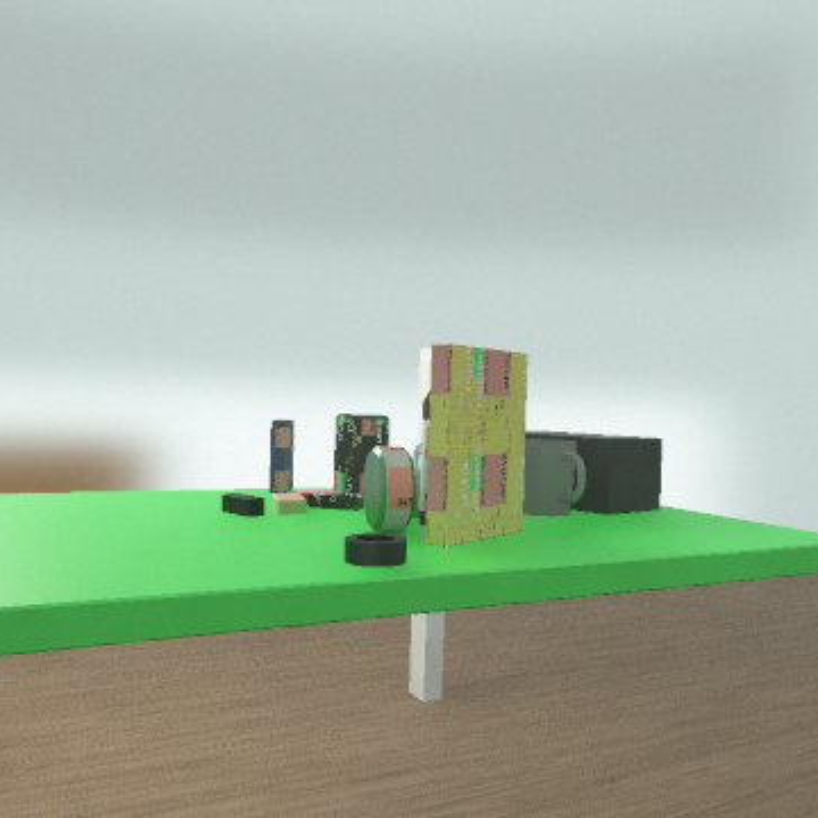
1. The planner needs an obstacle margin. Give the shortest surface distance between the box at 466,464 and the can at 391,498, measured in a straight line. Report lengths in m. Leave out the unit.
0.036
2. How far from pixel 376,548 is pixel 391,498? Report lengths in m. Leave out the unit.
0.153
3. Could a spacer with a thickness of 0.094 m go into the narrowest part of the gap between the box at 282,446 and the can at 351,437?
no
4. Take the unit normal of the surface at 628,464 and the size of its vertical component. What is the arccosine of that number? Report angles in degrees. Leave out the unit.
90
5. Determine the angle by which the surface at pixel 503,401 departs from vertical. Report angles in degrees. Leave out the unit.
0
